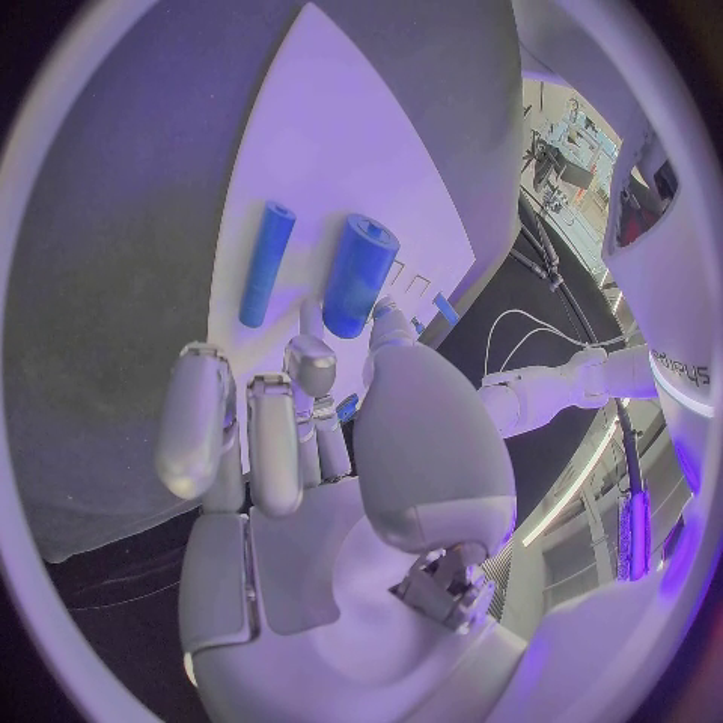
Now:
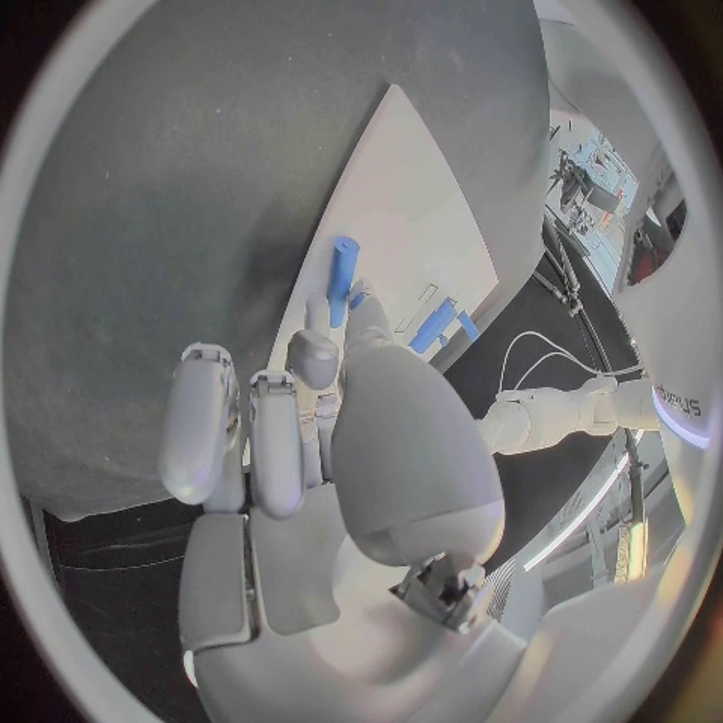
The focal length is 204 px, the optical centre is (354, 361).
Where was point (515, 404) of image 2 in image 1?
[503, 386]
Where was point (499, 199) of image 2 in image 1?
[471, 162]
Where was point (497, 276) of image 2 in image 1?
[474, 253]
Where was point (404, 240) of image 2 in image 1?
[355, 208]
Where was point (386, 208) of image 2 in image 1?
[322, 167]
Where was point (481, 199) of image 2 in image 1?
[449, 160]
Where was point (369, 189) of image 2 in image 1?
[294, 142]
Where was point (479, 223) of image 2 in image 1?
[450, 190]
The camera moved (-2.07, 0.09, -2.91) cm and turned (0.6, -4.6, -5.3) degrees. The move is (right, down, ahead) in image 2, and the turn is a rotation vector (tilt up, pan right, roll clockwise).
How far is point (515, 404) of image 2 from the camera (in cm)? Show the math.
Same point in image 1: (503, 386)
Lens distortion: too large to triangulate
Depth ≈ 35.0 cm
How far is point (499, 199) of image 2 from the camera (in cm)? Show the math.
Same point in image 1: (471, 162)
Lens distortion: too large to triangulate
Depth ≈ 16.0 cm
